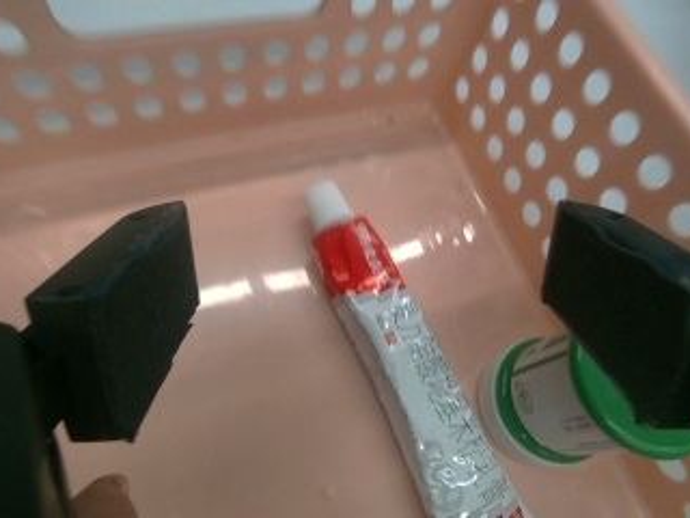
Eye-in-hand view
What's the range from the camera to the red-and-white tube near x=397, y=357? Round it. Roughly 14 cm.
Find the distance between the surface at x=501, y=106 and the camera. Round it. Roughly 17 cm.
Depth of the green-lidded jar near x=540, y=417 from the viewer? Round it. Roughly 13 cm.
